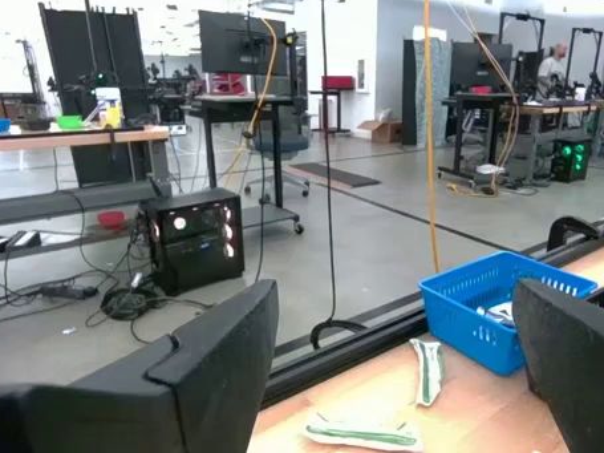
Prompt: Before approaching the blue bin near (502, 306), how far must I move horizontally and vertically to be lined up?
A) left: 14.8 cm, down: 19.0 cm
B) right: 14.8 cm, up: 19.0 cm
C) right: 14.8 cm, down: 19.0 cm
D) left: 14.8 cm, up: 19.0 cm
Response: C

